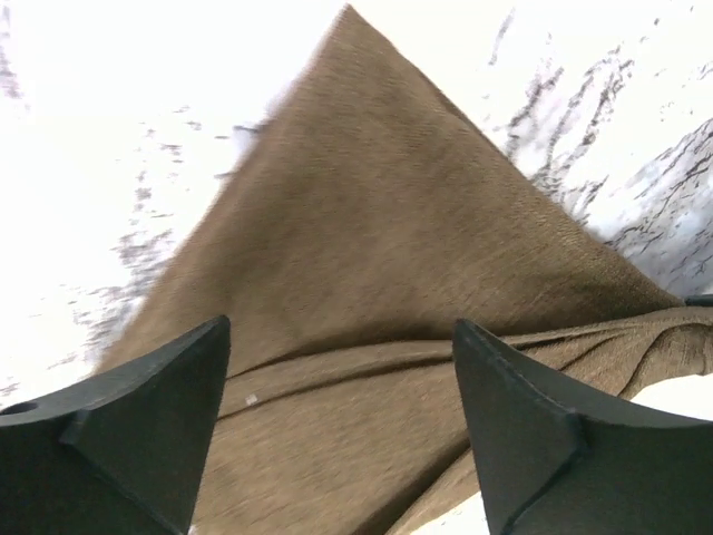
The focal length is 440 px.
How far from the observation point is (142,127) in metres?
0.150

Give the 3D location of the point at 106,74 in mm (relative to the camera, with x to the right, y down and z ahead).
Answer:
(-84, -65, 142)

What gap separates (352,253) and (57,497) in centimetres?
11.7

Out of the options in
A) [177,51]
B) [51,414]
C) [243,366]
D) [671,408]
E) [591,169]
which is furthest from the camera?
[671,408]

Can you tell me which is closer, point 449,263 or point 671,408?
point 449,263

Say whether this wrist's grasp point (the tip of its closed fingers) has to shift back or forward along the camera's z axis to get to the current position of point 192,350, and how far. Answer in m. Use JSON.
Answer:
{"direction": "back", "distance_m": 0.033}

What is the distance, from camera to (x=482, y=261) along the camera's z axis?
17.1 centimetres

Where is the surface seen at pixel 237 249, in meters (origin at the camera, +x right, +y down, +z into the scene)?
(-0.046, -0.009, 0.166)

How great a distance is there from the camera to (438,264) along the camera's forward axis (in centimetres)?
17.0

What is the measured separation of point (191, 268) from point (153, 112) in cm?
5.8

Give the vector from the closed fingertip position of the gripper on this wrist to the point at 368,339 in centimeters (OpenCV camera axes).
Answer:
(1.0, 0.9, 3.3)

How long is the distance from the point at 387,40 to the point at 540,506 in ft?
0.446

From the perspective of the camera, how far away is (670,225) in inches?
6.81

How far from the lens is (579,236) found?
16.6cm

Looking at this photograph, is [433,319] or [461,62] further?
[433,319]

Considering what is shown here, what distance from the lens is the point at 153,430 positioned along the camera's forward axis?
3.72 inches

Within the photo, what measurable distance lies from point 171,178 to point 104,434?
10.5 cm

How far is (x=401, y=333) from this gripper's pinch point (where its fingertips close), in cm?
4.1

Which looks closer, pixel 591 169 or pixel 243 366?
pixel 591 169

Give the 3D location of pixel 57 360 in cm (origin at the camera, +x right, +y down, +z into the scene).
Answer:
(-13.3, 3.8, 18.9)

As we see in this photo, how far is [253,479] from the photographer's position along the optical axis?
20.3cm

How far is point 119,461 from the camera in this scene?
3.21 inches

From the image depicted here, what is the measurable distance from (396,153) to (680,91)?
102 mm

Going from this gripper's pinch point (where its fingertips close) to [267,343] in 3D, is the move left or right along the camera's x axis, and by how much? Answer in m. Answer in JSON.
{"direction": "left", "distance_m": 0.031}

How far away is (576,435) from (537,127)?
4.77 inches

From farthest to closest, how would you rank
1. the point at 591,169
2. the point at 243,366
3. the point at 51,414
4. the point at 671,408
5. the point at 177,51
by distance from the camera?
the point at 671,408, the point at 243,366, the point at 591,169, the point at 177,51, the point at 51,414

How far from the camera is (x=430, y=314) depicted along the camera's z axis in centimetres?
17.8
